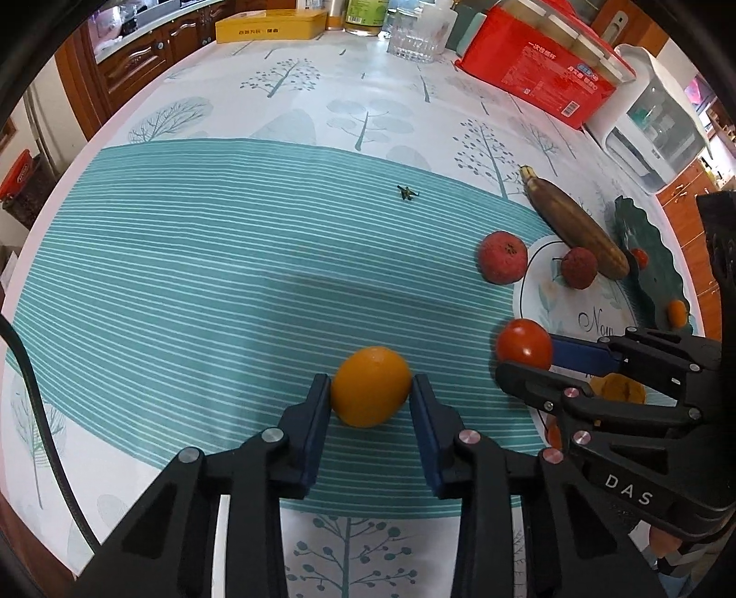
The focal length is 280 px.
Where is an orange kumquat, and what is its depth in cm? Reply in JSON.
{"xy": [370, 386], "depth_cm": 10.7}
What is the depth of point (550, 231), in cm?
20.5
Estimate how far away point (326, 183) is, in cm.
17.2
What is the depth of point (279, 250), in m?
0.15
